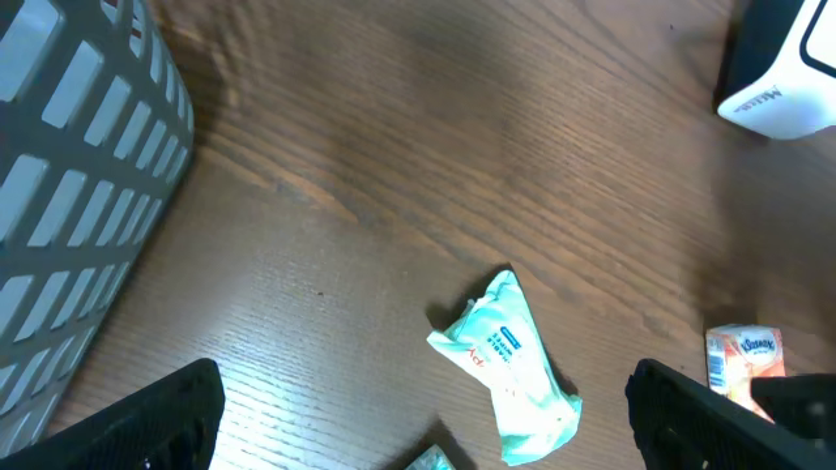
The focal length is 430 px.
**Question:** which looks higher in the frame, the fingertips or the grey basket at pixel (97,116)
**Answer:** the grey basket at pixel (97,116)

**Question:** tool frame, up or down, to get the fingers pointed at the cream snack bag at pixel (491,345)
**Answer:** down

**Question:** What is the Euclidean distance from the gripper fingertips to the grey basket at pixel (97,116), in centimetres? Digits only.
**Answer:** 13.1

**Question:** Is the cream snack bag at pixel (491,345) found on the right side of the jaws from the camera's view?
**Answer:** yes

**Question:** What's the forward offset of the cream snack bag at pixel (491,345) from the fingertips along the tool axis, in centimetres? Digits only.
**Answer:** 14.5

